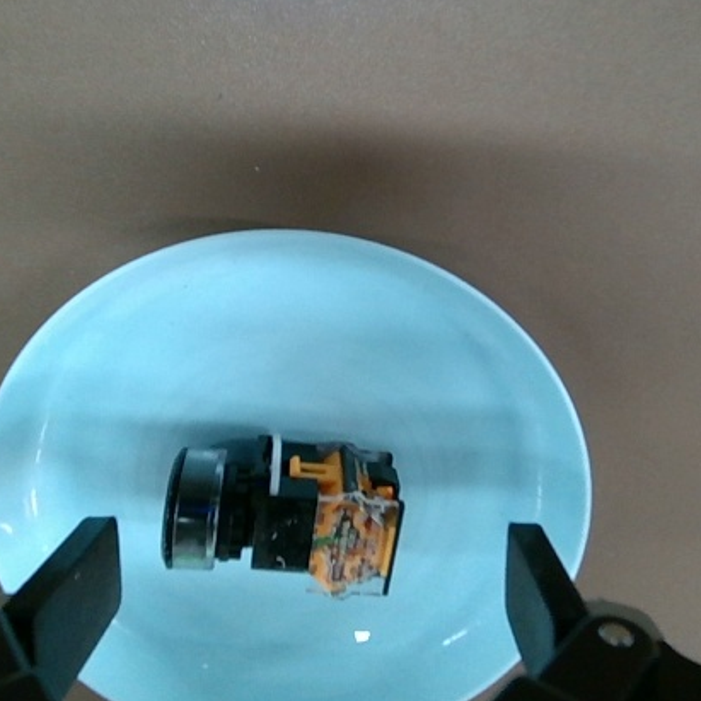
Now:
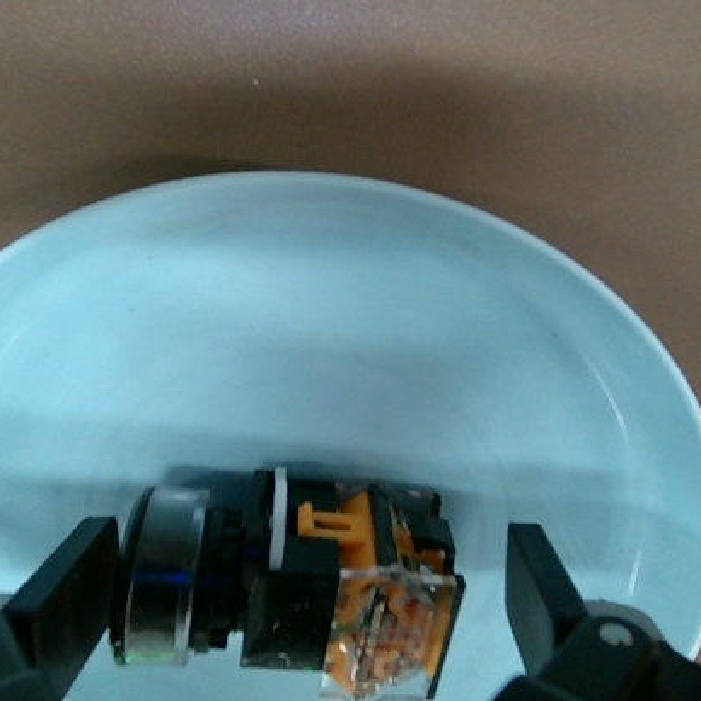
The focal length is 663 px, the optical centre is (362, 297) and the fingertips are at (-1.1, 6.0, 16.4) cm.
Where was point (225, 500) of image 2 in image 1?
[238, 456]
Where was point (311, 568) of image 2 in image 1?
[298, 494]
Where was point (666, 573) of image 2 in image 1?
[556, 499]
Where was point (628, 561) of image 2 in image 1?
[532, 490]
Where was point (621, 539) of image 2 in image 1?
[524, 478]
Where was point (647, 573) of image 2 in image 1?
[545, 498]
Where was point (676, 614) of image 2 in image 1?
[565, 527]
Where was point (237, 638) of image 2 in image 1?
[248, 551]
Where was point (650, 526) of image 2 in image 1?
[542, 466]
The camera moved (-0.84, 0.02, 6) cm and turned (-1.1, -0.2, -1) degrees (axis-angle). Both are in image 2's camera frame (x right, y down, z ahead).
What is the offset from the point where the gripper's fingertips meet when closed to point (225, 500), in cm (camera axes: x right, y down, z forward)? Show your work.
Match in image 1: (238, 456)
Lens distortion: small
Corrected for the turn = (238, 456) rotated by (1.1, 0.2, 1) degrees = (238, 440)
Disparity in y = 440 − 500 = -60 px
Pixels from centre = 440 − 297 = 143 px
Depth = (focal length × move down − pixels from centre × move ahead) / disparity = (663 × 0.02 − 143 × 6) / (-60) = (13.26 − 858) / (-60) = -844.74 / (-60) = 14.1 cm
Right of the camera = (x − centre x) × depth / focal length = (225 − 362) × 14.1 / 663 = -2.9 cm
Down from the camera = (y − centre y) × depth / focal length = (500 − 297) × 14.1 / 663 = 4.3 cm
Offset = (right, down, depth) − fingertips = (-2.9, 4.3, 14.1) − (-1.1, 6.0, 16.4) = (-1.8, -1.7, -2.3) cm
Is that point where the fingertips would close? no
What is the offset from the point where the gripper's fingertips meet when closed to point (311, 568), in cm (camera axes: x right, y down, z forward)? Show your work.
Match in image 1: (298, 494)
Lens distortion: small
Corrected for the turn = (298, 494) rotated by (1.1, 0.2, 1) degrees = (297, 479)
Disparity in y = 479 − 568 = -89 px
Pixels from centre = 479 − 297 = 182 px
Depth = (focal length × move down − pixels from centre × move ahead) / disparity = (663 × 0.02 − 182 × 6) / (-89) = (13.26 − 1092) / (-89) = -1078.74 / (-89) = 12.1 cm
Right of the camera = (x − centre x) × depth / focal length = (311 − 362) × 12.1 / 663 = -0.9 cm
Down from the camera = (y − centre y) × depth / focal length = (568 − 297) × 12.1 / 663 = 4.9 cm
Offset = (right, down, depth) − fingertips = (-0.9, 4.9, 12.1) − (-1.1, 6.0, 16.4) = (0.2, -1.1, -4.3) cm
Is that point where the fingertips would close? maybe
